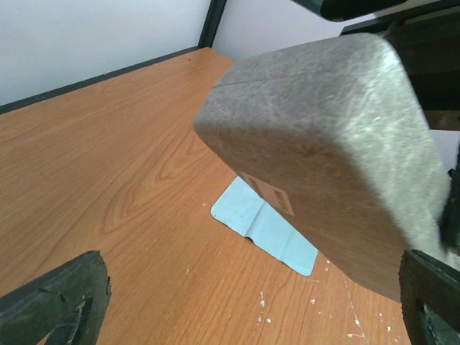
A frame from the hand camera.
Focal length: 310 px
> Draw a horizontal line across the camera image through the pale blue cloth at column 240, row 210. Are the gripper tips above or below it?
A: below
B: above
A: below
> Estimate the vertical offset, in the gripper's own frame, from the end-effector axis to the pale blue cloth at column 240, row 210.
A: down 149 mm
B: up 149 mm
A: down 149 mm
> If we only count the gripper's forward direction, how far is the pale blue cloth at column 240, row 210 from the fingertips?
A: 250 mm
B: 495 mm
A: 250 mm
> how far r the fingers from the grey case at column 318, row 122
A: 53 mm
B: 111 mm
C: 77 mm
A: 53 mm
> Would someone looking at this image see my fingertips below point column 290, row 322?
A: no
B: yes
A: no
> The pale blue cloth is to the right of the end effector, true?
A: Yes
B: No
B: No
